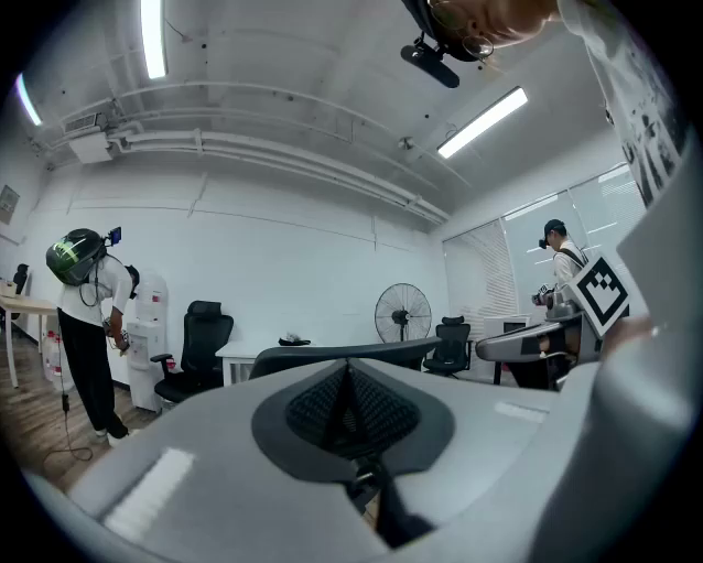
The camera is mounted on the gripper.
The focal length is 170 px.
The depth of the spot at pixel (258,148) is 1.3m.
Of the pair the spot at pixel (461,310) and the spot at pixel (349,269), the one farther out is the spot at pixel (461,310).
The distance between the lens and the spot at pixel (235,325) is 1.4m.
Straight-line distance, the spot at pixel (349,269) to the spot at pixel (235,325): 1.5m.
